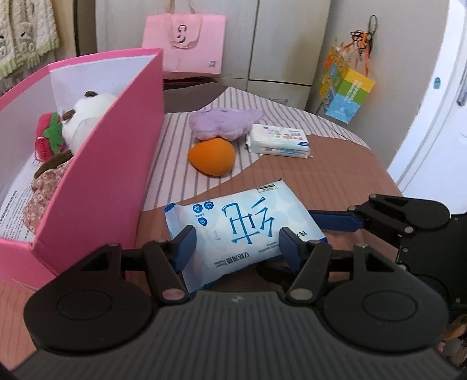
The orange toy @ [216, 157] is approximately 49 mm in width.
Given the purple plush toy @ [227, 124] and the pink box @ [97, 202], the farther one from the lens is the purple plush toy.
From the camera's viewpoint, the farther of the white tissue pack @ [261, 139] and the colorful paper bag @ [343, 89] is the colorful paper bag.
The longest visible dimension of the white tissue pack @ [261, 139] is 83 mm.
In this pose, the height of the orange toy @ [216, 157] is 38 mm.
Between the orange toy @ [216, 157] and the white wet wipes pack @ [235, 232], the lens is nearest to the white wet wipes pack.
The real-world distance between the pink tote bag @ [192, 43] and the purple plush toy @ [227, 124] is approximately 669 mm.
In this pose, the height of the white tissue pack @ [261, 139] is 24 mm.
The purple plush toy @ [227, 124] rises 58 mm from the tabletop.
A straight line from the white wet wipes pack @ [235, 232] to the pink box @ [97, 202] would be 99 mm long.
